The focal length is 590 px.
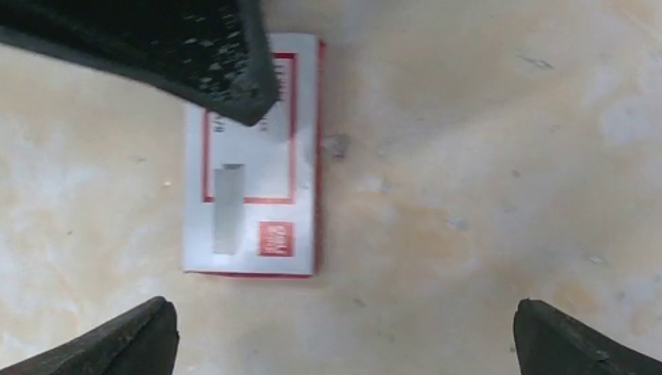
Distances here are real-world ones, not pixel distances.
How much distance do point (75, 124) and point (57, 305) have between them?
0.187 feet

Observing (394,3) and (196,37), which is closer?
(196,37)

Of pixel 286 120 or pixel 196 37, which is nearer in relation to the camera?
pixel 196 37

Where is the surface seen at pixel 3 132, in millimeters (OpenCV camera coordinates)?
(-103, -17, 192)

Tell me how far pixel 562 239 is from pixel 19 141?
0.560 feet

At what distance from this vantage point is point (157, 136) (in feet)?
0.612

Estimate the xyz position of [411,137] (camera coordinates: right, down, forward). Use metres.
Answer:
(0.024, -0.015, 0.178)

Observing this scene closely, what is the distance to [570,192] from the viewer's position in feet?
0.565

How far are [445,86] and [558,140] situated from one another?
0.037 metres

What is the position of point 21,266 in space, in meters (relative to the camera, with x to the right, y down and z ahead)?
(-0.098, 0.025, 0.189)

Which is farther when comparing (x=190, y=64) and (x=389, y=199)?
(x=389, y=199)

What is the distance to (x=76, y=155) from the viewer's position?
189 millimetres

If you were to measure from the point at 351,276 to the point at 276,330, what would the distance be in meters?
0.029

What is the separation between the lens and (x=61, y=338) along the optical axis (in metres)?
0.186

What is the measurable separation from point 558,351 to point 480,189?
2.71 inches

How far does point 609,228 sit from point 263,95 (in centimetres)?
10.9

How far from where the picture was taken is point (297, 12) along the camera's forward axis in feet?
0.603

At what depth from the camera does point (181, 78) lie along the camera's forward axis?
0.130 m

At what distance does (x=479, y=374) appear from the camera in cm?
17.2

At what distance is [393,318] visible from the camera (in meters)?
0.176

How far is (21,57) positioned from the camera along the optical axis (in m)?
0.193
